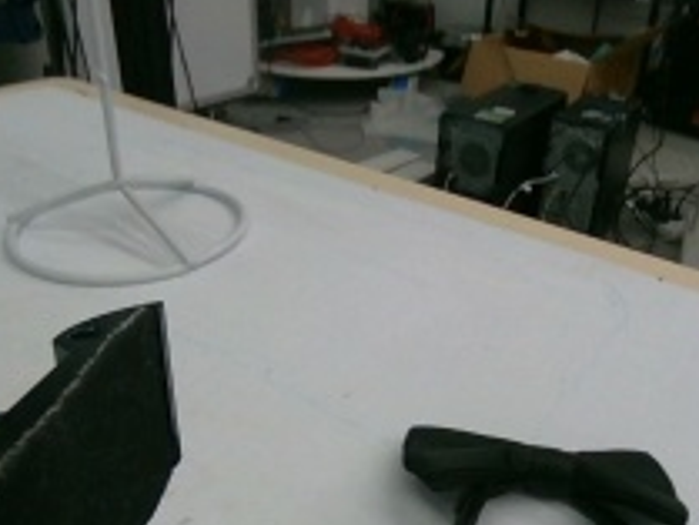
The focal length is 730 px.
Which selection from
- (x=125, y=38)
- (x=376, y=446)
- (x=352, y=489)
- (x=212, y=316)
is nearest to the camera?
(x=352, y=489)

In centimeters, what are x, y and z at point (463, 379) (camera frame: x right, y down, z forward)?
(5.1, 5.2, 31.8)

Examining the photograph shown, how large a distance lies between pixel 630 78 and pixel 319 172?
242.3cm

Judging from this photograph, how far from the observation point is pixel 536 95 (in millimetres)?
1830

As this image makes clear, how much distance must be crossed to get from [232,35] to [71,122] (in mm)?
2129

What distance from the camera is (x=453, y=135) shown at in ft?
5.528

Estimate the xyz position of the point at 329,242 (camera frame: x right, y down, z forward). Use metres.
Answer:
(-0.011, -0.011, 0.437)

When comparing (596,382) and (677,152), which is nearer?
(596,382)

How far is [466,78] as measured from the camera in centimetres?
271.4

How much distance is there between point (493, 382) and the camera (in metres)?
0.316

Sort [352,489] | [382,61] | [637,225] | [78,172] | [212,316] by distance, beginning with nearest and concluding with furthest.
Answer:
[352,489] < [212,316] < [78,172] < [637,225] < [382,61]

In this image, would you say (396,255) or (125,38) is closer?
(396,255)

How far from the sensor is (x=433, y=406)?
0.987ft

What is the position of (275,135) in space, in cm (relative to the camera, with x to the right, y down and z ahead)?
(-25.6, -44.8, 264.7)

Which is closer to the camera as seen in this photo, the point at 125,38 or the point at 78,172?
the point at 78,172

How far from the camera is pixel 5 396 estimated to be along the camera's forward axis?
12.06 inches

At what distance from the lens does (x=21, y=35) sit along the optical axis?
0.347 metres

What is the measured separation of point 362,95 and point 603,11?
1061 millimetres

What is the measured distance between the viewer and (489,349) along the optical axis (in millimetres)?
339

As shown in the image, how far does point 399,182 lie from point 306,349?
10.44 inches

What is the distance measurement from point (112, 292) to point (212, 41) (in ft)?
7.754

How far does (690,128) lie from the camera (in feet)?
8.819

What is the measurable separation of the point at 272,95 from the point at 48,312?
2808 millimetres
